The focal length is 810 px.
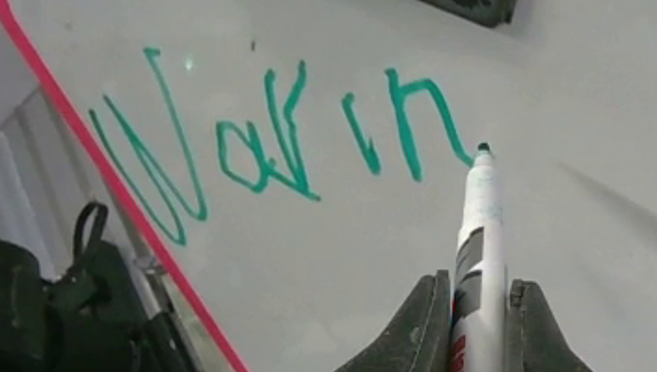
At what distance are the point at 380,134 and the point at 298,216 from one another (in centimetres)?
4.8

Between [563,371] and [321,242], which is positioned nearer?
[563,371]

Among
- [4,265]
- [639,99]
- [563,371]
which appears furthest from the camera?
[4,265]

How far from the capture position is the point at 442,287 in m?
0.140

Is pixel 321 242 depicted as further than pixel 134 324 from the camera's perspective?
No

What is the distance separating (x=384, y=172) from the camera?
0.234 metres

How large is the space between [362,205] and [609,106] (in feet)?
0.281

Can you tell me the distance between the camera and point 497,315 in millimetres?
128

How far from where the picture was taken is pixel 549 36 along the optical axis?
183 millimetres

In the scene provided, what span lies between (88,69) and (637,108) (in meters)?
0.167

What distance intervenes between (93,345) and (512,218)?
0.352 metres

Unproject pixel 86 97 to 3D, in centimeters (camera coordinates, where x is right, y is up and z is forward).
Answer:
(-7.3, 2.7, 27.5)

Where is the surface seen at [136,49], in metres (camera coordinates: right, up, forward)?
(-0.053, 0.040, 0.253)

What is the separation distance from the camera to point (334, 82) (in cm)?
22.4

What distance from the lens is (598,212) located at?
0.673 feet

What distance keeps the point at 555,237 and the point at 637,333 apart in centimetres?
4.0

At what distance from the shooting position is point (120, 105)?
270 millimetres

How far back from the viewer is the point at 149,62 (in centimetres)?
25.4

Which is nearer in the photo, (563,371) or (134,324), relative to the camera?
(563,371)

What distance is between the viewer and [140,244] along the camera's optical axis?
1.926ft

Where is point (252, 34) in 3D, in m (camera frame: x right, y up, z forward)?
(-0.019, 0.041, 0.228)

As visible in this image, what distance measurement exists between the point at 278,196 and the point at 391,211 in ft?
0.128

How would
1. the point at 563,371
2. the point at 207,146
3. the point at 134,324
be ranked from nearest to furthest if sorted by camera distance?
1. the point at 563,371
2. the point at 207,146
3. the point at 134,324
